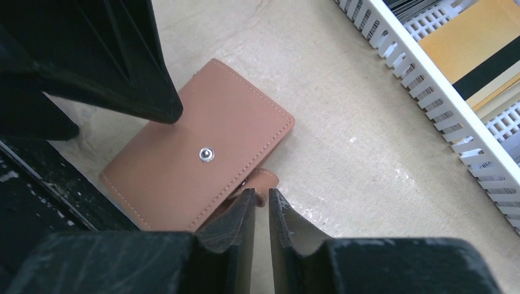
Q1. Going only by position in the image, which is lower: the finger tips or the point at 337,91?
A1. In the image, the finger tips appear lower than the point at 337,91.

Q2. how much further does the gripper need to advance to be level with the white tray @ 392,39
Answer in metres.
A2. 0.092 metres forward.

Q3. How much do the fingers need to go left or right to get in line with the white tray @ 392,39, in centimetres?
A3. Best guess: 8.7 centimetres to the right.

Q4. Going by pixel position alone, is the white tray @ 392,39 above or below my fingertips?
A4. The white tray @ 392,39 appears above the fingertips in the image.

